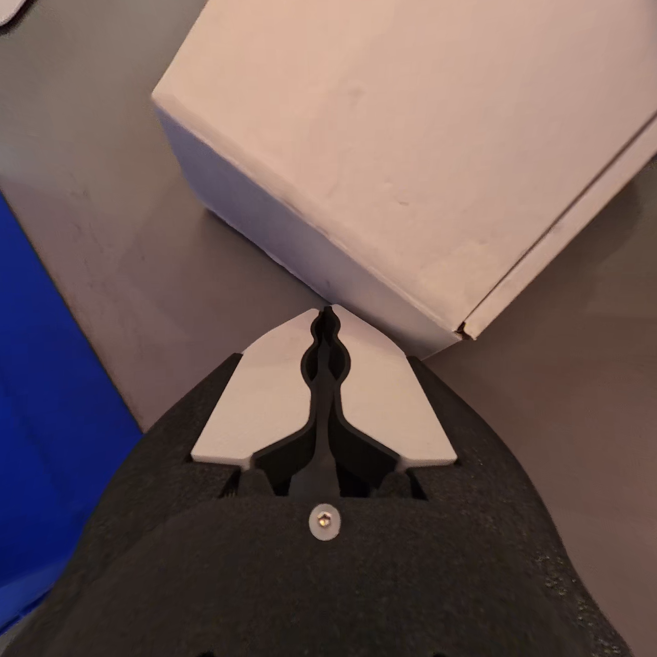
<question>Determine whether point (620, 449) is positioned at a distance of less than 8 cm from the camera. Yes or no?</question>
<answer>No.</answer>
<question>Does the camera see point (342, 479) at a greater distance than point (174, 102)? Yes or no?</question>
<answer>Yes.</answer>
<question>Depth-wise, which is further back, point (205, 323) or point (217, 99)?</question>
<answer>Point (205, 323).</answer>
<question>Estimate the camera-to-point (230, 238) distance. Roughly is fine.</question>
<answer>16 cm.</answer>
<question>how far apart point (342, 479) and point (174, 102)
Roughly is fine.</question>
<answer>18 cm.</answer>
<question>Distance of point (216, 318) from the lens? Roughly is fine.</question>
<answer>16 cm.</answer>
